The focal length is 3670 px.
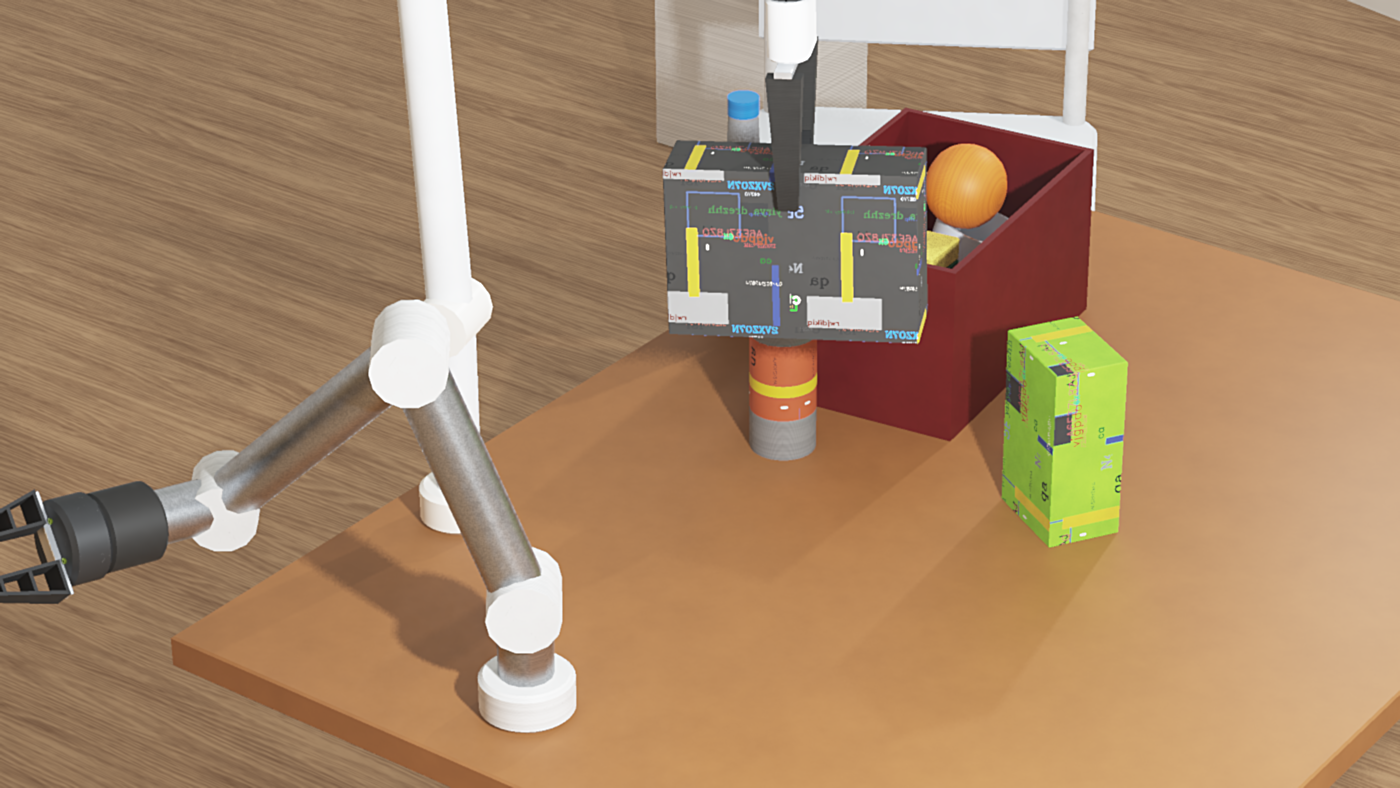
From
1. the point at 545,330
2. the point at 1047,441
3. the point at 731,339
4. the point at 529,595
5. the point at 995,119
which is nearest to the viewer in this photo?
the point at 529,595

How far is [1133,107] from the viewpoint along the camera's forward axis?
5.80 meters

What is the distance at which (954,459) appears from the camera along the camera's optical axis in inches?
129.70

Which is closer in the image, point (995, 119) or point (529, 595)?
point (529, 595)

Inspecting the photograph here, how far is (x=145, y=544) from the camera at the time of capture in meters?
2.94

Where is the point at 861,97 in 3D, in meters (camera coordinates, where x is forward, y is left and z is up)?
(5.678, -0.250, 0.459)

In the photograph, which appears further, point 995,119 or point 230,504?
point 995,119

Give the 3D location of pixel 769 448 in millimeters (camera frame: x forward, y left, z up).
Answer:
(3292, -62, -49)

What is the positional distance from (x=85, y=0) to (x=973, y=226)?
3113mm

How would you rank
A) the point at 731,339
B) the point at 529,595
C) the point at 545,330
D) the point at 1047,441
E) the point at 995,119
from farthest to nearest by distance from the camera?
the point at 545,330, the point at 995,119, the point at 731,339, the point at 1047,441, the point at 529,595

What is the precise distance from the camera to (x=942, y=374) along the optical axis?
3.30 m

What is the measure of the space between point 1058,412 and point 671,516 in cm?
35.8

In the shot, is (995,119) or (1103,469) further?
(995,119)

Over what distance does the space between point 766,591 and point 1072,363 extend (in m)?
0.32

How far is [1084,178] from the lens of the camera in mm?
3466

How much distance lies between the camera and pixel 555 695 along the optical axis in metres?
2.90

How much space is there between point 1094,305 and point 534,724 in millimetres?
901

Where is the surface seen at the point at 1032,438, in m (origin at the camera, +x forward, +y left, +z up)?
(3.146, -0.285, -0.038)

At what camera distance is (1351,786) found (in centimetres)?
415.2

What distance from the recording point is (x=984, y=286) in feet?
10.86

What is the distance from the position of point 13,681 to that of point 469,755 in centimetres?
160.7

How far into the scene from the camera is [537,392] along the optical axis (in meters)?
4.98

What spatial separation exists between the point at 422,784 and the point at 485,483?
1.40m
